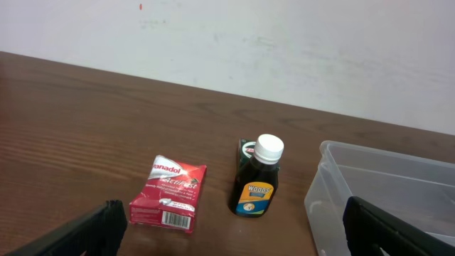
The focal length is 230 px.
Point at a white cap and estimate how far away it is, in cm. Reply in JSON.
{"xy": [269, 146], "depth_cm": 24.5}
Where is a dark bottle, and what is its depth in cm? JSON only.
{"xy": [257, 177], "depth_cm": 25.8}
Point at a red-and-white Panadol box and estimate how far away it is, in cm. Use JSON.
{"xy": [163, 205], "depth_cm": 24.6}
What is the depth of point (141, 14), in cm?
50.7
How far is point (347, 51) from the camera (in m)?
0.55
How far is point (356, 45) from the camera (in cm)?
53.7
